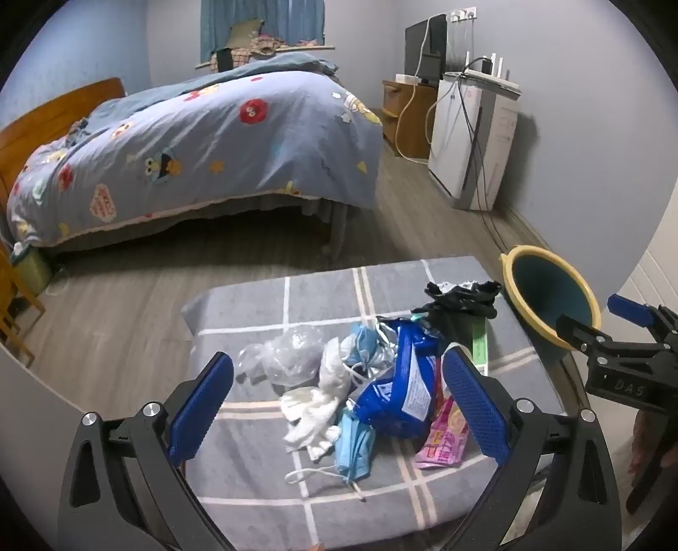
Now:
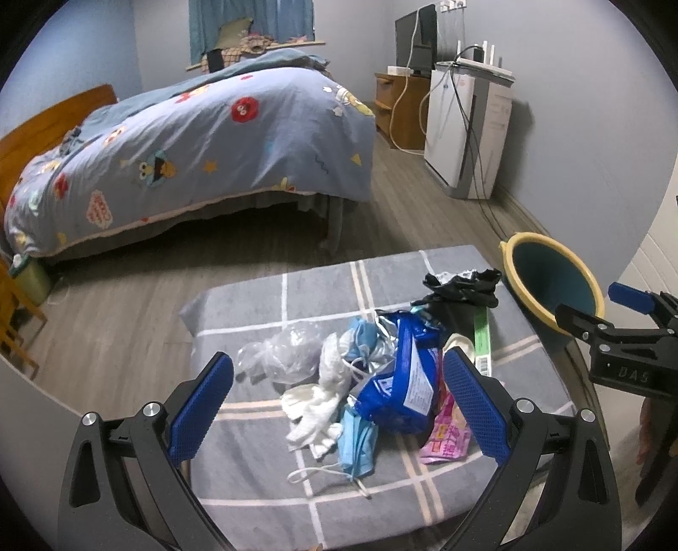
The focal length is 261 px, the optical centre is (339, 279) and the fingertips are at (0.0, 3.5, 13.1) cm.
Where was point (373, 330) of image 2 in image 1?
[374, 336]
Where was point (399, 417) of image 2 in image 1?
[397, 422]
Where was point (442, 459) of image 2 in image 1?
[437, 465]
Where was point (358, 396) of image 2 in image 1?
[357, 400]
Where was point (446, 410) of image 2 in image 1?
[443, 416]
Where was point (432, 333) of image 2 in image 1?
[430, 341]
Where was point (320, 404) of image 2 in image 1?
[319, 406]
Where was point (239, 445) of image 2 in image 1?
[237, 444]
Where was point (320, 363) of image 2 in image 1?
[321, 367]
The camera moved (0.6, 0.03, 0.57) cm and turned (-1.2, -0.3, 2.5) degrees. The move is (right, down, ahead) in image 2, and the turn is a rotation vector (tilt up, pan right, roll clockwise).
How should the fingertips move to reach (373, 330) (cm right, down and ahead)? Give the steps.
In image 1: (374, 336)
Lens distortion: small
Without the rotation = (374, 336) rotated by (1.2, 0.3, -2.5) degrees = (378, 329)
Shift in x = 378 - 373 = 5 px, too small to triangulate
Estimated depth ≈ 31.6 cm
Right of the camera ≈ 4.3 cm
Down from the camera ≈ 6.3 cm
From the fingertips = (right, down, depth) - fingertips = (4.3, 6.3, 31.6) - (0.0, 3.5, 13.1) = (4.3, 2.8, 18.5) cm
Is that point where the fingertips would close? no
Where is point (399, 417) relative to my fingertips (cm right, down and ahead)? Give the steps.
In image 1: (397, 422)
Lens distortion: too large to triangulate
Estimated depth ≈ 22.3 cm
Right of the camera ≈ 5.8 cm
Down from the camera ≈ 13.3 cm
From the fingertips = (right, down, depth) - fingertips = (5.8, 13.3, 22.3) - (0.0, 3.5, 13.1) = (5.8, 9.8, 9.2) cm
Is that point where the fingertips would close? no
